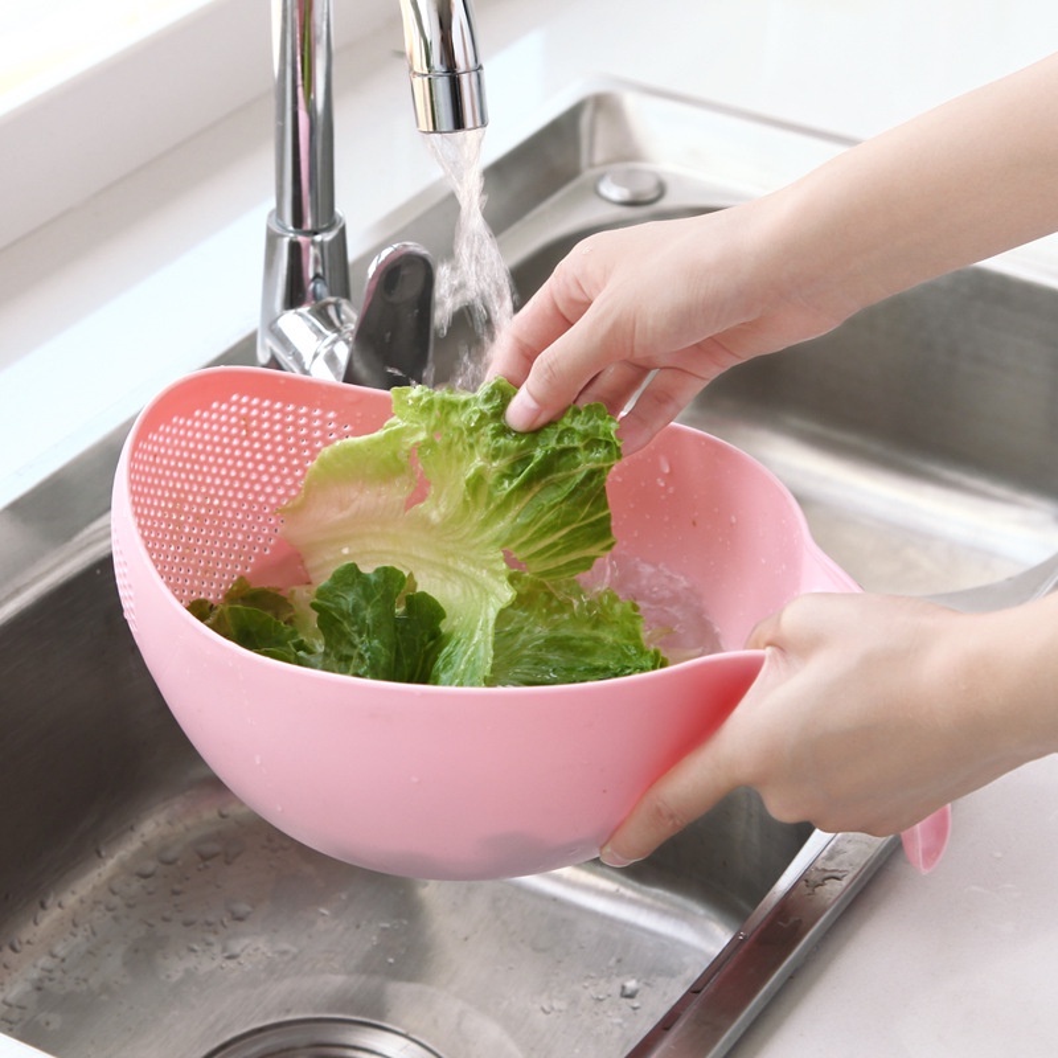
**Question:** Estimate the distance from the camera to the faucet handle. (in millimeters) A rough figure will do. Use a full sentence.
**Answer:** The distance from the camera to the faucet handle is 1020mm.

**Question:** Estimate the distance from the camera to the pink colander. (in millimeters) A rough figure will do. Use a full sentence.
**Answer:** The distance from the camera to the pink colander is 789mm.

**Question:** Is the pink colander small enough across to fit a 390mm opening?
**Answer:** Yes.

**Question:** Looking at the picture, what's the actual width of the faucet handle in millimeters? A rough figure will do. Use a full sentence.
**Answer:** A grasp on the faucet handle requires a jaw opening of about 32mm.

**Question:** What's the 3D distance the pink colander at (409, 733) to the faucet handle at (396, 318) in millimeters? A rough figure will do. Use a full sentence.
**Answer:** The distance separating the pink colander at (409, 733) and the faucet handle at (396, 318) is roughly 281mm.

